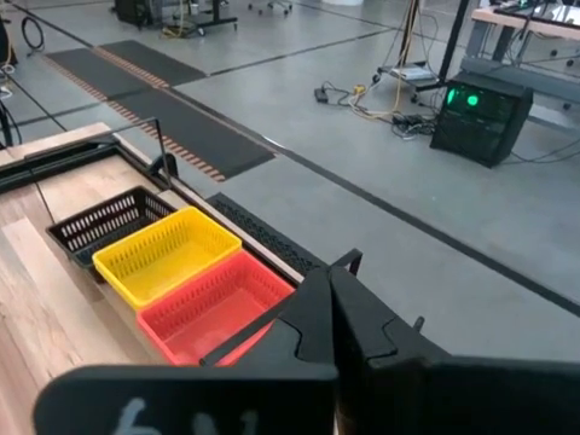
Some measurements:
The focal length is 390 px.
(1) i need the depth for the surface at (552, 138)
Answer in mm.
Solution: about 3074 mm
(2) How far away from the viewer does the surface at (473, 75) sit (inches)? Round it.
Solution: about 108 in
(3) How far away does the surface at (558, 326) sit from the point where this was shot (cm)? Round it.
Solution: about 166 cm
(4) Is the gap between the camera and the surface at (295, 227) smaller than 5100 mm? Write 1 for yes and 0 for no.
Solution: 1
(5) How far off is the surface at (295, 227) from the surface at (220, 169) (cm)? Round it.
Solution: about 74 cm
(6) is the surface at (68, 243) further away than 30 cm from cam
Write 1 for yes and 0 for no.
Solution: 1
